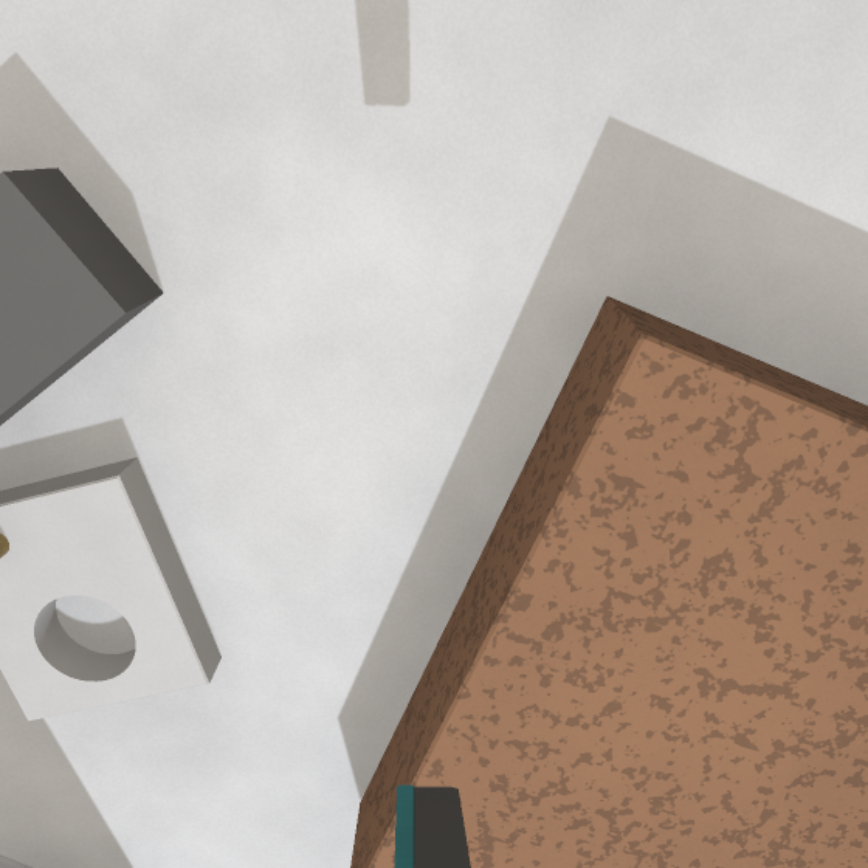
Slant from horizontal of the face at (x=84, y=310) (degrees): 0
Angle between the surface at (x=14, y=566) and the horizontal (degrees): 0
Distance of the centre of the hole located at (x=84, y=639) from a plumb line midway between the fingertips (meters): 0.061
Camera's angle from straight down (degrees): 20
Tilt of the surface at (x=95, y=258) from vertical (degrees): 0
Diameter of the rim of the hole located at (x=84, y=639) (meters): 0.026
